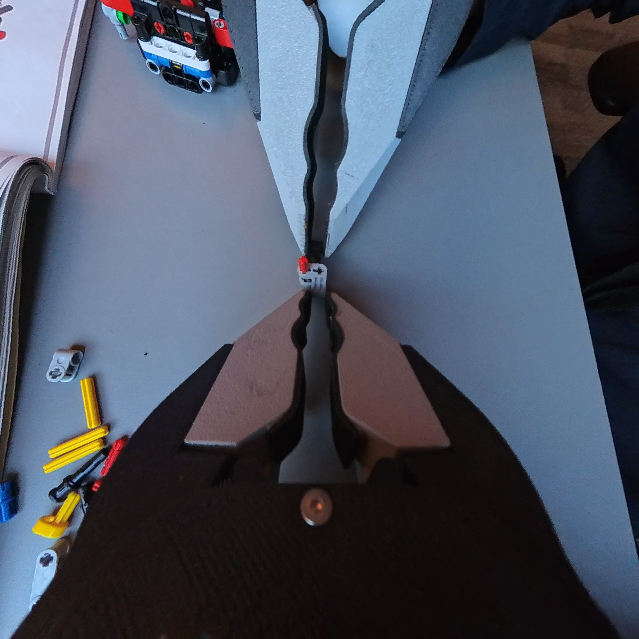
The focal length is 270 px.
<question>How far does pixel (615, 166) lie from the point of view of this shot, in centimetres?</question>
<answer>About 20.5 centimetres.</answer>
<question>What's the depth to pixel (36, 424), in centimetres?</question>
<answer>It's roughly 12.5 centimetres from the lens.</answer>
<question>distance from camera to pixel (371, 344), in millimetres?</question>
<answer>It's 95 millimetres away.</answer>
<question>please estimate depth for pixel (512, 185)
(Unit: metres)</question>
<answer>I'd estimate 0.190 metres.</answer>
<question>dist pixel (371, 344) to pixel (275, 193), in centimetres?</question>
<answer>Around 12.0 centimetres, point to point.</answer>
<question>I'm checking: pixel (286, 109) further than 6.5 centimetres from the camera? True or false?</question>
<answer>True</answer>
